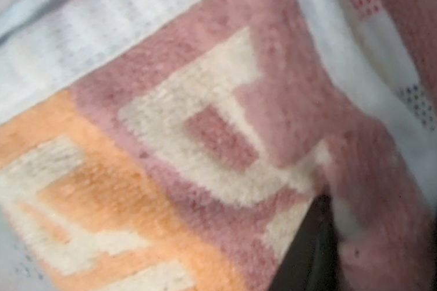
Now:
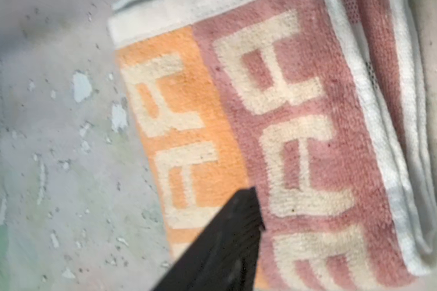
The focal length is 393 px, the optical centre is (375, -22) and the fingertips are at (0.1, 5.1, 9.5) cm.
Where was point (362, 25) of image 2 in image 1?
[389, 15]
